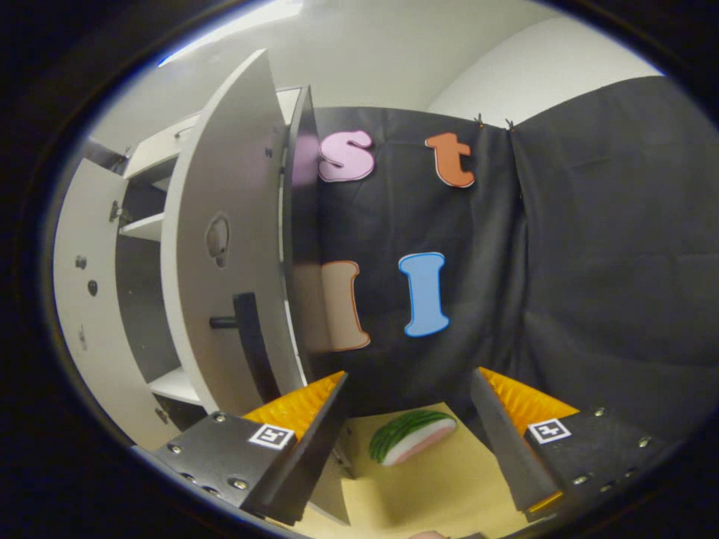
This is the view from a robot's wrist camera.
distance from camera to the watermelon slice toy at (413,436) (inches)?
19.2 in
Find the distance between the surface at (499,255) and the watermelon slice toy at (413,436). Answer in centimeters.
73.8 cm
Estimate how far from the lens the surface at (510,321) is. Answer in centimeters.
76.8 cm
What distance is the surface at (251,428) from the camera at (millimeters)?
69 mm
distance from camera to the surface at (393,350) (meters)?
0.761 m
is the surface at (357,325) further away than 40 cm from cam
Yes
